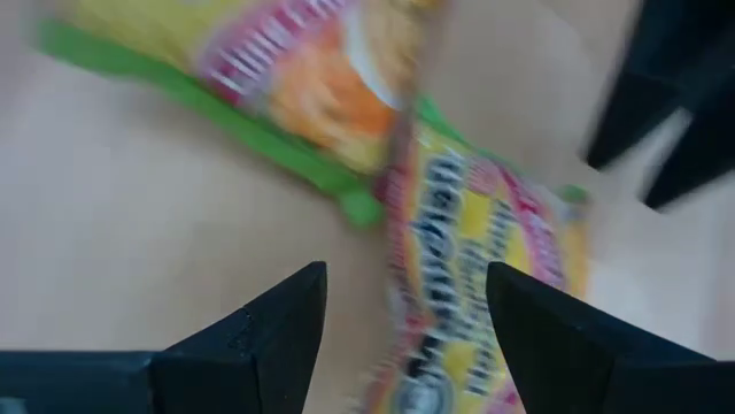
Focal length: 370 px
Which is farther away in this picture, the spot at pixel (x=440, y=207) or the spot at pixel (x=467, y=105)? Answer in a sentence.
My answer is the spot at pixel (x=467, y=105).

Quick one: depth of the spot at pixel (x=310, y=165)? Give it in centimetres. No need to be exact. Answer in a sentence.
The camera is 15 centimeters from the spot at pixel (x=310, y=165).

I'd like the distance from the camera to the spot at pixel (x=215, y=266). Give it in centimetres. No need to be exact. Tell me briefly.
Estimated at 15 centimeters.

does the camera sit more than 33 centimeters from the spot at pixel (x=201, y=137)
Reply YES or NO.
NO

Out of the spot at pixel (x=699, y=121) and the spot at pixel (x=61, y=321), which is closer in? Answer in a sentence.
The spot at pixel (x=61, y=321) is in front.

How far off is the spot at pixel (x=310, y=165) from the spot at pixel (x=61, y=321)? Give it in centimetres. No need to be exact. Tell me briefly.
About 11 centimeters apart.

